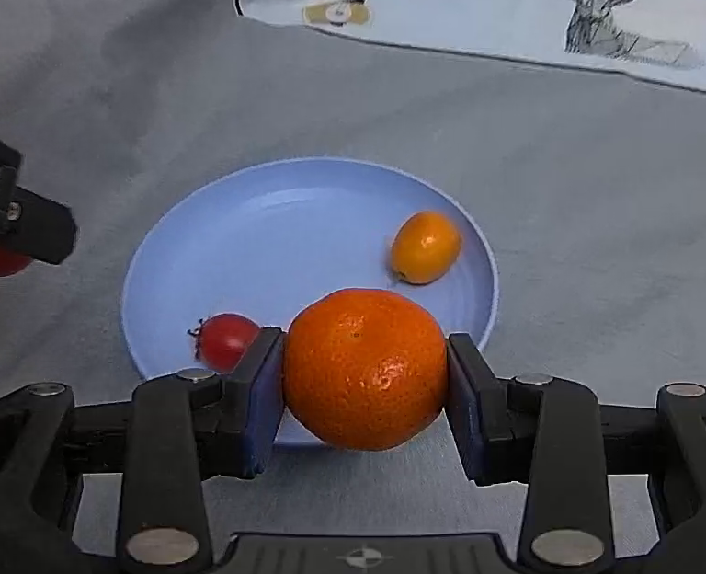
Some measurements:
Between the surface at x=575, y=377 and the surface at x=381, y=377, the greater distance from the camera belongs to the surface at x=575, y=377.
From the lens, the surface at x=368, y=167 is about 0.415 m away.
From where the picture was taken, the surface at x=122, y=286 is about 0.388 m away.
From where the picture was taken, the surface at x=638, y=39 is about 0.539 m away.
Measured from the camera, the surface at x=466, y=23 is 0.573 m away.
